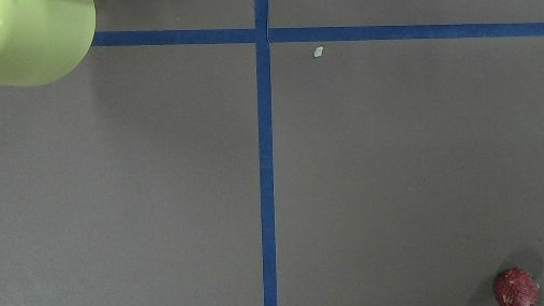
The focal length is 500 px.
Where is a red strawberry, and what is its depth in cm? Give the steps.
Location: (516, 290)
Opposite edges: (494, 290), (539, 290)
Apparent size = 539 - 494 = 45 px
True size ≈ 3.1 cm
Distance = focal length · true size / apparent size = 500 · 3.1 / 45 = 34.4 cm
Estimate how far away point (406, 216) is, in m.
0.37
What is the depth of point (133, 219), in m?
0.35
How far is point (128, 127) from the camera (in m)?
0.35
